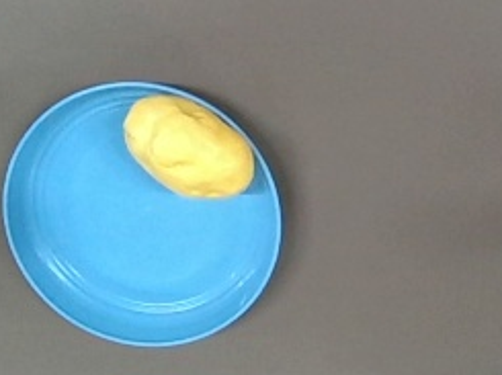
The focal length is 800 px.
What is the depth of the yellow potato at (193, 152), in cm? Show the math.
Real size ≈ 9.0 cm
Edges: (133, 105), (242, 192)
Size in pixels = √((242 - 133)² + (192 - 105)²) = 139 px
Depth = focal length × real size / size in pixels = 800 × 9.0 / 139 = 51.8 cm
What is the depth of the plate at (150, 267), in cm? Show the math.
Real size ≈ 19.7 cm
Edges: (5, 214), (281, 214)
Size in pixels = 281 - 5 = 276 px
Depth = focal length × real size / size in pixels = 800 × 19.7 / 276 = 57.1 cm
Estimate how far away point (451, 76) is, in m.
0.539
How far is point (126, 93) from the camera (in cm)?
54.7
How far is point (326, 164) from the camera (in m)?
0.559
